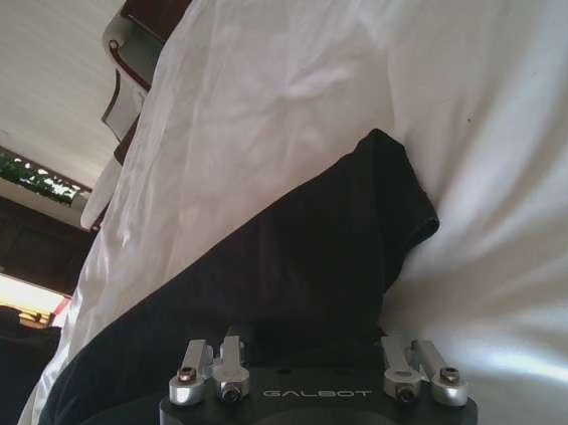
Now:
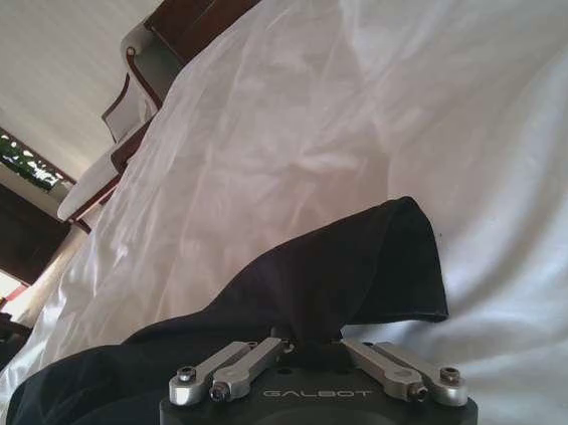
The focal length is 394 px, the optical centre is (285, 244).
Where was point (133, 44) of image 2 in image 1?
[114, 37]
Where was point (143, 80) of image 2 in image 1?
[131, 72]
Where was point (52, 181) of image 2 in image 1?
[71, 194]
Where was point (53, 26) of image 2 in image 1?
[36, 37]
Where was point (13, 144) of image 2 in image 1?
[27, 165]
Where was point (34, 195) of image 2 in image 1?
[57, 210]
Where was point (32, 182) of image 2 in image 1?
[52, 198]
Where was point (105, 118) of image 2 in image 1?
[105, 119]
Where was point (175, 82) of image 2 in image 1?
[159, 61]
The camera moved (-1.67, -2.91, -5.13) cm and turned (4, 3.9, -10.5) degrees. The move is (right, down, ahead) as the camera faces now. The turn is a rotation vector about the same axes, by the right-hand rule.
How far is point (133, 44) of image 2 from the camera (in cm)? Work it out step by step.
In image 1: (114, 37)
Lens distortion: small
With the camera's turn undone = (114, 37) rotated by (-4, -3.9, 10.5) degrees = (127, 36)
Disparity in y = 36 - 44 = -8 px, too small to triangulate
Depth ≈ 265.7 cm
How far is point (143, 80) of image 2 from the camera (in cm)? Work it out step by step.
In image 1: (131, 72)
Lens distortion: small
With the camera's turn undone = (131, 72) rotated by (-4, -3.9, 10.5) degrees = (136, 73)
Disparity in x = 136 - 143 = -7 px, too small to triangulate
Depth ≈ 280.1 cm
